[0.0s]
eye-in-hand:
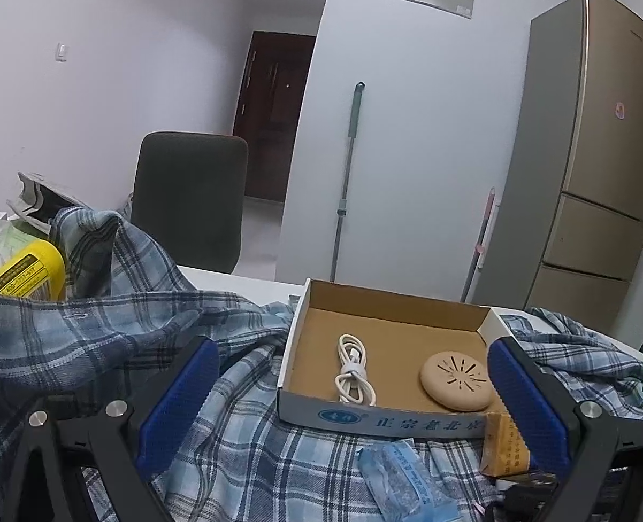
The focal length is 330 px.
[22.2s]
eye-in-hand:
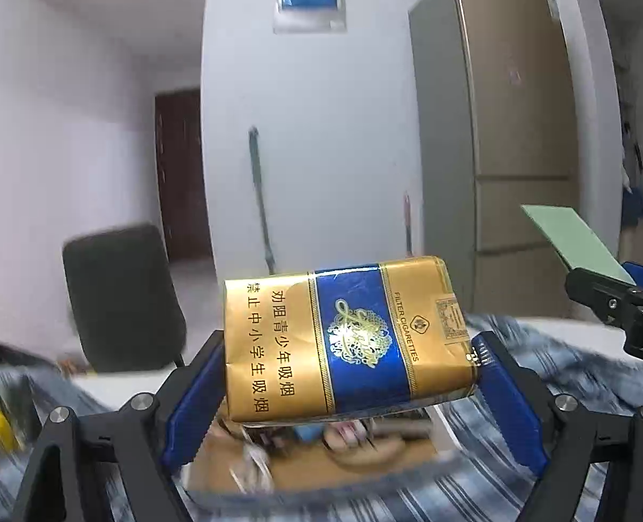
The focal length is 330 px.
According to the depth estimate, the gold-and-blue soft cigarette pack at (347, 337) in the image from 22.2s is 11 cm from the camera.
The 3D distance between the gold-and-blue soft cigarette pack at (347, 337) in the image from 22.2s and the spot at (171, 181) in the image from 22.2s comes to 427 cm.
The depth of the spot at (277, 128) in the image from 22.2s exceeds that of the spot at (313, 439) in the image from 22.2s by 99 cm.
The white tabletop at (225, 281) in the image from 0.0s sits 46 cm from the camera.
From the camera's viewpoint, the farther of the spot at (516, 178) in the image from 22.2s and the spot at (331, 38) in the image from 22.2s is the spot at (331, 38) in the image from 22.2s.
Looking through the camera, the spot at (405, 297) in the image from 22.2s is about 11 cm away.
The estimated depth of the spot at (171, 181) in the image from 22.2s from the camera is 378 cm.
